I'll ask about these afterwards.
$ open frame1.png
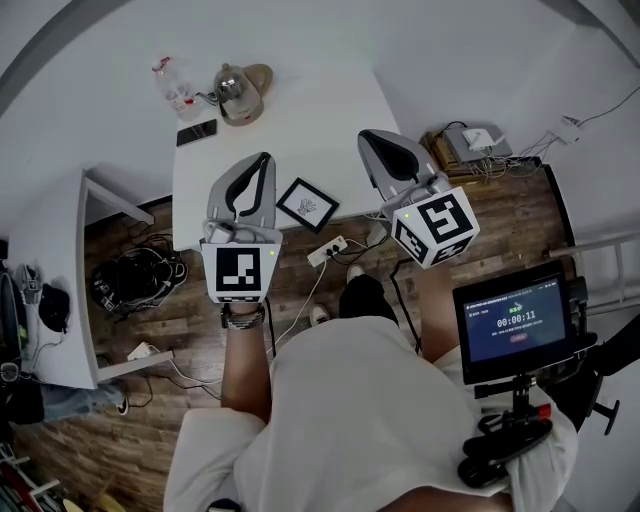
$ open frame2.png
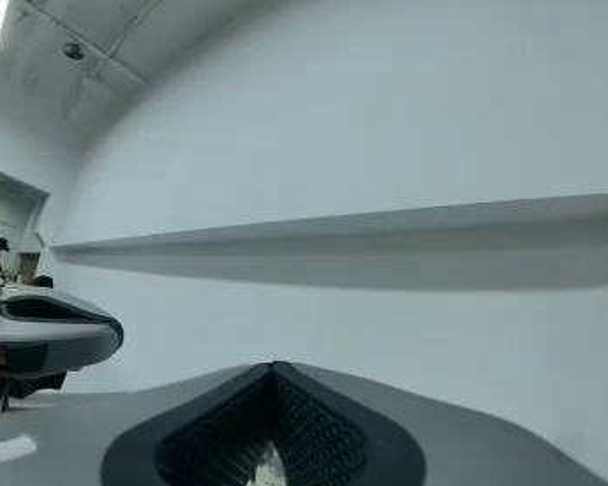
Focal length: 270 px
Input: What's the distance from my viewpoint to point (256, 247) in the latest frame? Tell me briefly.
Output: Depth: 0.963 m.
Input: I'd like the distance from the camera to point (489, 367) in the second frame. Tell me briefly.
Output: About 0.522 m.
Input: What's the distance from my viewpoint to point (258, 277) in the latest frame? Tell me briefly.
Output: That's 0.917 m.
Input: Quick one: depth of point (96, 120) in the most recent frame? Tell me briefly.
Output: That's 2.620 m.
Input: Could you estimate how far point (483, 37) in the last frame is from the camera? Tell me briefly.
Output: I'd say 0.584 m.
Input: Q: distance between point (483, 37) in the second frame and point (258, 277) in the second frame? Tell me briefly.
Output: I'd say 1.045 m.
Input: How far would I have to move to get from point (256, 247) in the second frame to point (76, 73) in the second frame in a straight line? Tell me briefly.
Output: My estimate is 3.164 m.
